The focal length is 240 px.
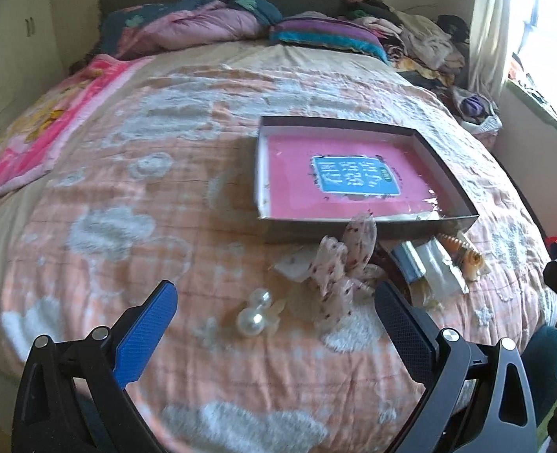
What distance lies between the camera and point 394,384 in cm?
18.0

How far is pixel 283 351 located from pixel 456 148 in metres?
0.566

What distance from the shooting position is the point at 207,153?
356 mm

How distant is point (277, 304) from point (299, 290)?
35 millimetres

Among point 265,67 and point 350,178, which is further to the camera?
point 265,67

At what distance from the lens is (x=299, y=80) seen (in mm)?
584

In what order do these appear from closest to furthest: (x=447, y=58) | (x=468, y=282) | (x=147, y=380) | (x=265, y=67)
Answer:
(x=147, y=380) < (x=468, y=282) < (x=265, y=67) < (x=447, y=58)

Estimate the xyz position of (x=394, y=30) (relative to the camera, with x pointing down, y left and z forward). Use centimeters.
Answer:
(-133.0, -81.0, 110.1)

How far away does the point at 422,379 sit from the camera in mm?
61

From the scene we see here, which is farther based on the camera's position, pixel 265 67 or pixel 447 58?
pixel 447 58

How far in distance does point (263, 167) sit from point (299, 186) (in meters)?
0.060

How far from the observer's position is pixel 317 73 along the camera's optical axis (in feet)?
2.077

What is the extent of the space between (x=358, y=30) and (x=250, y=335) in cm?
138.4

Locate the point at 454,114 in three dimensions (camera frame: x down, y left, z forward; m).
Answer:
(-0.694, -1.123, 1.107)

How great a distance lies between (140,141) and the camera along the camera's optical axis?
376mm

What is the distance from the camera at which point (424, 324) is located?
0.074 m

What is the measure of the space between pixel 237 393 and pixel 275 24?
1411 millimetres

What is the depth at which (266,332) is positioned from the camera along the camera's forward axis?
0.685ft

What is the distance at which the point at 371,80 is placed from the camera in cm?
63.1

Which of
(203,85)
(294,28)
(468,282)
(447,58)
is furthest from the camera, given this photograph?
(447,58)

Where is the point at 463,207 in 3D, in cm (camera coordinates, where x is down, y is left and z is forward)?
(-2.5, -27.6, 28.3)

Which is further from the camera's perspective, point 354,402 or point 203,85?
point 203,85

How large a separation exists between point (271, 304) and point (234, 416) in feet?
0.374
